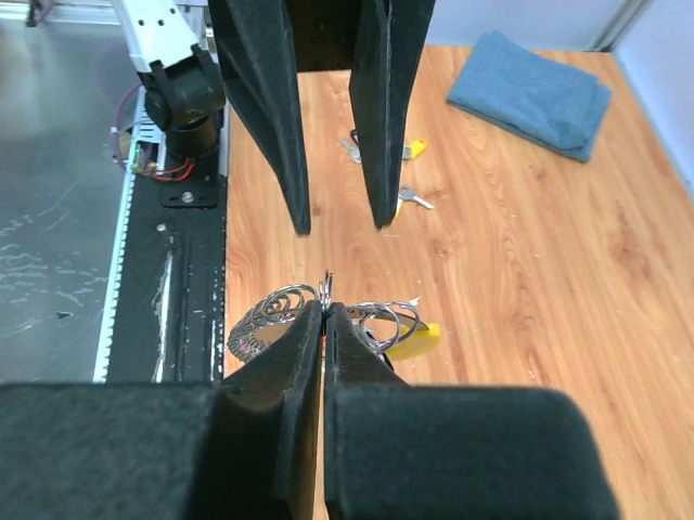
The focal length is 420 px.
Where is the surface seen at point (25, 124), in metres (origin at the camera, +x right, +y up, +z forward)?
(-0.430, 0.181, 0.565)

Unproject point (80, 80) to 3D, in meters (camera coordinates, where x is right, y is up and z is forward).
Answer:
(-0.385, 0.259, 0.611)

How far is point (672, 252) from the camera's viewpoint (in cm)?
60.5

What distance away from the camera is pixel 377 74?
14.3 centimetres

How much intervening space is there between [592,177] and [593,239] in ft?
0.392

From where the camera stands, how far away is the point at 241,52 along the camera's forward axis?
0.152 metres

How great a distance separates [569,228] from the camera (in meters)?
0.602

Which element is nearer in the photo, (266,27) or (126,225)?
(266,27)

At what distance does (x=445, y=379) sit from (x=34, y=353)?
443 mm

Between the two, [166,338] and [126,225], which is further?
[126,225]

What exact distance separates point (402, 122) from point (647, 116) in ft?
2.657

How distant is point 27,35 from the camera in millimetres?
638

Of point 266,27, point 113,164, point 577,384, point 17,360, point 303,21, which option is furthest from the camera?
point 113,164

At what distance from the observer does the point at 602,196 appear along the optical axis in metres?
0.637

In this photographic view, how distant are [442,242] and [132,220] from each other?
15.60 inches

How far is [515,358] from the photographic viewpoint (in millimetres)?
502

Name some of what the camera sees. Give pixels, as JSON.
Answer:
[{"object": "yellow tag", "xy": [420, 342]}, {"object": "keyring", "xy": [284, 309]}]

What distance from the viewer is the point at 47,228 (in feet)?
1.642
